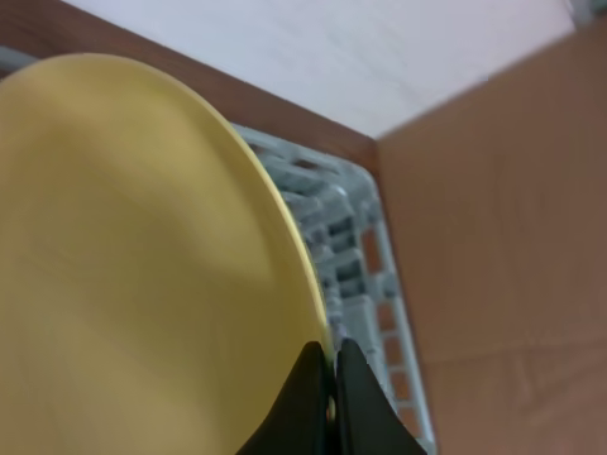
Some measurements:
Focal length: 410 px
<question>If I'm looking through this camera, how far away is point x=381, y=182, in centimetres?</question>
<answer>76cm</answer>
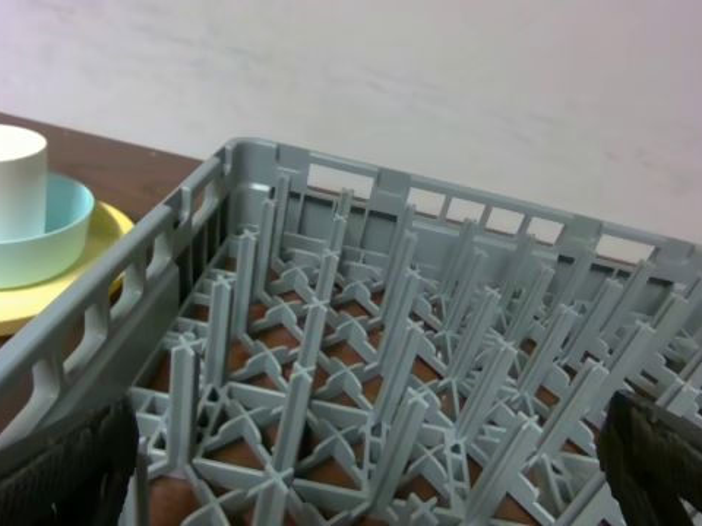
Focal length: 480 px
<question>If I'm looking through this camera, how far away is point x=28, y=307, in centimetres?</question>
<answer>32cm</answer>
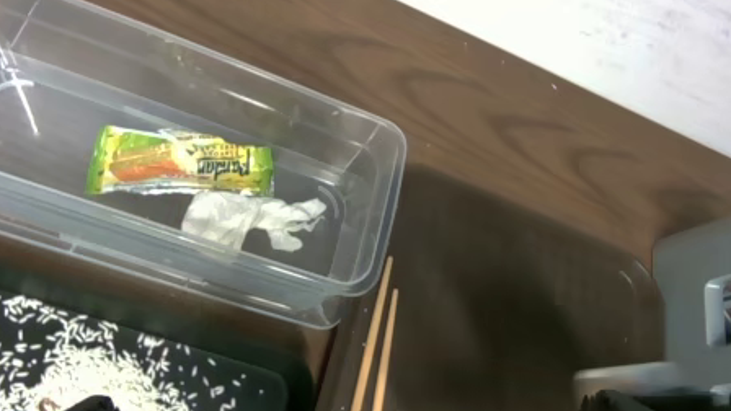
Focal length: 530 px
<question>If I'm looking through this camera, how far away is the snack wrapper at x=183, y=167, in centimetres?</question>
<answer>41cm</answer>
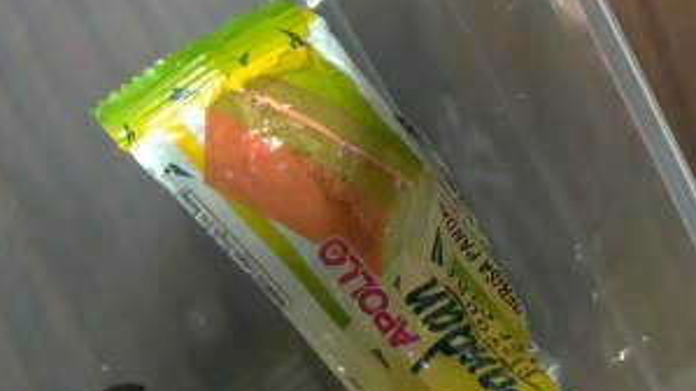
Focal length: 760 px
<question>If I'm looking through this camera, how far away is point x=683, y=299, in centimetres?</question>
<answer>25cm</answer>
